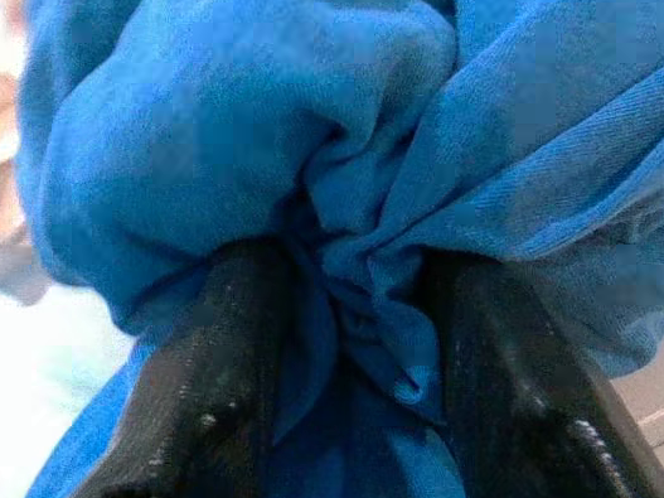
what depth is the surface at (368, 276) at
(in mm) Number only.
82
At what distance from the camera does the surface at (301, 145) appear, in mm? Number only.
72
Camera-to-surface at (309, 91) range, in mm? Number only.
66
